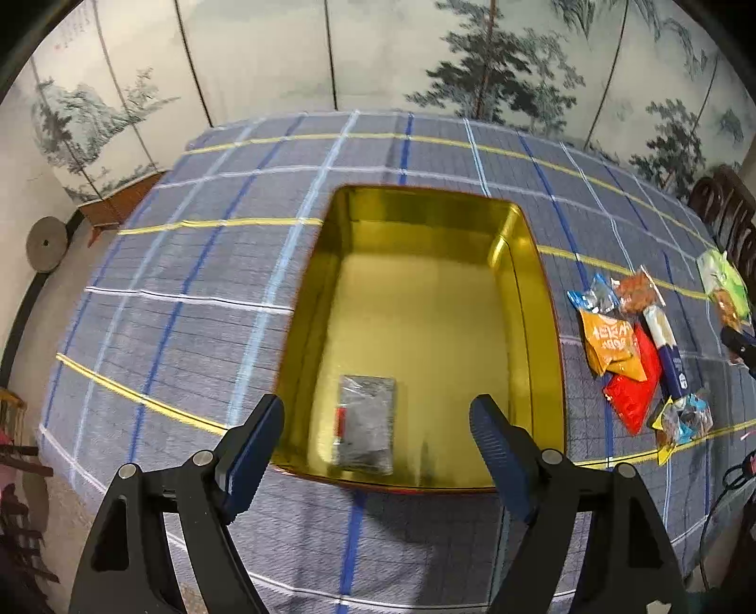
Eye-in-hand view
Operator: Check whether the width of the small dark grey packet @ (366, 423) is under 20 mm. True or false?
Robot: false
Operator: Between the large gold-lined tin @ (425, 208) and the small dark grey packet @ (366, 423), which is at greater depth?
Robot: the large gold-lined tin
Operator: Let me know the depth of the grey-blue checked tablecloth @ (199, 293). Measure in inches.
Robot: 9.8 in
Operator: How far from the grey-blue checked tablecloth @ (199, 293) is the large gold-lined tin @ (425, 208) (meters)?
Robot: 0.237 m
